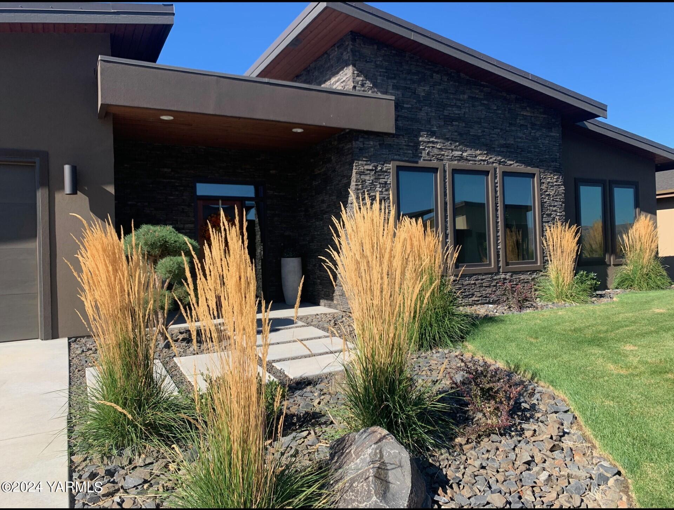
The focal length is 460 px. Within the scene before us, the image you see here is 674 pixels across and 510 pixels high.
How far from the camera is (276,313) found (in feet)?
24.2

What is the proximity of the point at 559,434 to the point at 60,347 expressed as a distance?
5.03 m

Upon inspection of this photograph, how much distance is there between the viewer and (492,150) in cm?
834

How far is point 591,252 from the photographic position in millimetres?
9953

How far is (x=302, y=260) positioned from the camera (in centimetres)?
839

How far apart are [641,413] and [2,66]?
23.9 feet

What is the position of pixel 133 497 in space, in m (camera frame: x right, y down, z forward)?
(-0.99, 1.18, 2.25)

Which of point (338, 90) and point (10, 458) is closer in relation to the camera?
point (10, 458)

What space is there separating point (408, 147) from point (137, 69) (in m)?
4.06

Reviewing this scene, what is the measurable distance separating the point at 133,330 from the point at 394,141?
5514mm

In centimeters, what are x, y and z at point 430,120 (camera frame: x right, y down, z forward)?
(156, -224, 771)

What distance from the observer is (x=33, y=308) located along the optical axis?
567 centimetres

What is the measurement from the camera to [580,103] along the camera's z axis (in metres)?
8.71

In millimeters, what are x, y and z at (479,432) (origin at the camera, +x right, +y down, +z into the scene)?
(911, 1130, 2945)

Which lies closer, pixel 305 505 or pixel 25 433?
pixel 305 505

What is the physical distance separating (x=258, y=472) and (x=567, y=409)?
8.09 feet

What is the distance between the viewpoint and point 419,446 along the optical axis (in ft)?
9.02

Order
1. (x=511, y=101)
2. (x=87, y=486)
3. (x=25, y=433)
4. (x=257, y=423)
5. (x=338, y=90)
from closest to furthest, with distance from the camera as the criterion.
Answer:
(x=257, y=423) → (x=87, y=486) → (x=25, y=433) → (x=338, y=90) → (x=511, y=101)

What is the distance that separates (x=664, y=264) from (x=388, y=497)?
12.4 metres

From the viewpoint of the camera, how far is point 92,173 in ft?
19.0

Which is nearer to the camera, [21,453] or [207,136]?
[21,453]

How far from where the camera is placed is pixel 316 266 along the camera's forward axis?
8.00 m

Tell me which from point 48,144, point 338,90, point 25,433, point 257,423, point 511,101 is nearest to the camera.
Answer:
point 257,423
